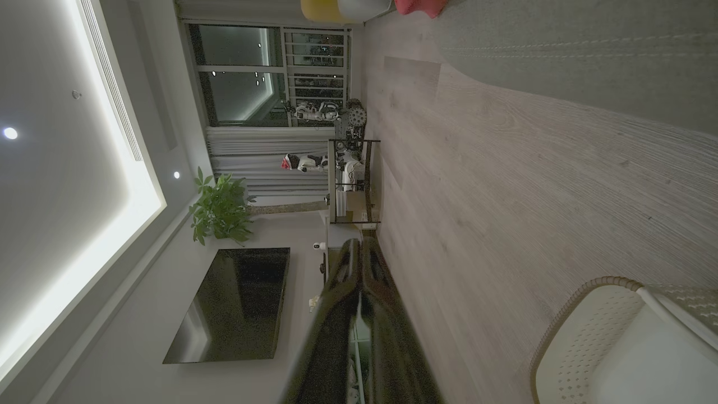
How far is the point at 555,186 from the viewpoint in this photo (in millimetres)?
609

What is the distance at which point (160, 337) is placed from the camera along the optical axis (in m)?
2.343

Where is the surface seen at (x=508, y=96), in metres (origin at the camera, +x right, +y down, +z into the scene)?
(0.406, -0.285, 0.754)

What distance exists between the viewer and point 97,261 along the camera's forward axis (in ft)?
8.640

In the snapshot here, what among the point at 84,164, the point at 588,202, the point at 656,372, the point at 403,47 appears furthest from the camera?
the point at 84,164

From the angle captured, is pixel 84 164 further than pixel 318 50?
No

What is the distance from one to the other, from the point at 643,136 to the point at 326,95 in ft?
12.941

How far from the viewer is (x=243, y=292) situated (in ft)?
8.593

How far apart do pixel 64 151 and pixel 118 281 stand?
1.313 meters

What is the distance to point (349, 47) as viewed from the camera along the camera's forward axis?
365.5 cm

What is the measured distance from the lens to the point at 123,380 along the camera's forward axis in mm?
2041

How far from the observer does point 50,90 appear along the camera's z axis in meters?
2.310

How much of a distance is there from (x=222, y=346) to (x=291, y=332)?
53.3 cm

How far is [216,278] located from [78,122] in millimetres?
2003

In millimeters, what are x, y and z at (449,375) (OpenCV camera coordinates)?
(396, 763, 1220)

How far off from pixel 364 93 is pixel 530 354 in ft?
10.636

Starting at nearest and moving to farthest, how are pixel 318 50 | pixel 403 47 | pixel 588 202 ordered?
pixel 588 202, pixel 403 47, pixel 318 50

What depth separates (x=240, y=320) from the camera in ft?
7.747

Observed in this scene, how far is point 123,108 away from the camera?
9.580 ft

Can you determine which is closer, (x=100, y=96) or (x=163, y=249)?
(x=100, y=96)

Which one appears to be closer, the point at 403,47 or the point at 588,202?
the point at 588,202

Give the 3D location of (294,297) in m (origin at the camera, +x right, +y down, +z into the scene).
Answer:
(-0.585, 0.878, 2.575)

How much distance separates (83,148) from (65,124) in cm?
25.8
